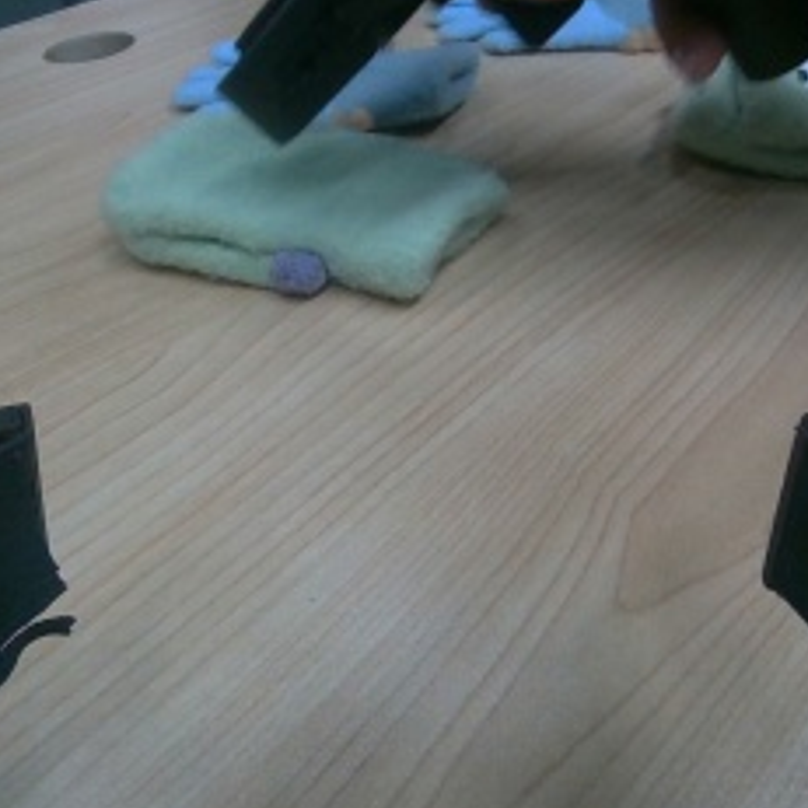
Q1. So how long's the green mitten at 348,208, in mm?
A1. 109 mm

Q2. What's the distance between the blue plush glove at 410,89 and the green mitten at 348,208, in mm?
A2. 96 mm

